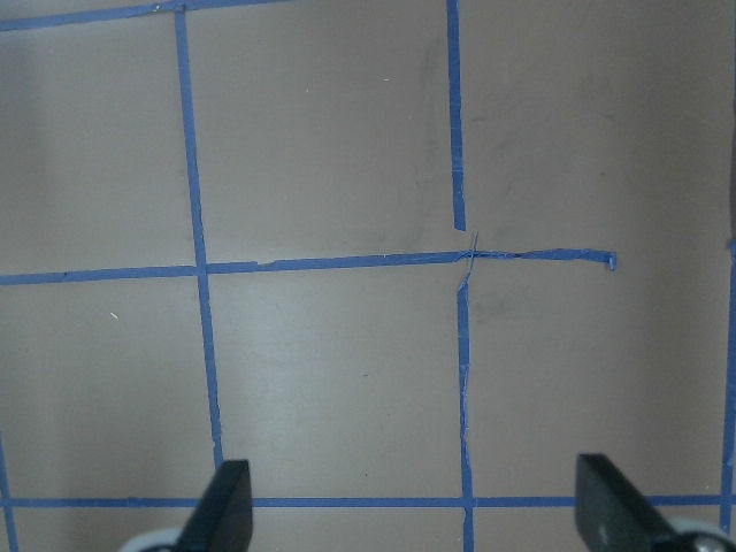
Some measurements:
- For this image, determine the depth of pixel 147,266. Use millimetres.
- I'd estimate 514 millimetres.
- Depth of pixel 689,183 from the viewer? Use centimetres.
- Looks like 45.9 centimetres.
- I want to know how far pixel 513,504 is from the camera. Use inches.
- Maybe 20.2 inches.
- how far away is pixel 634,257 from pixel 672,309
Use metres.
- Looks like 0.059 metres.
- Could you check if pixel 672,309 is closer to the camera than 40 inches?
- Yes
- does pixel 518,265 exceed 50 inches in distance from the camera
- No
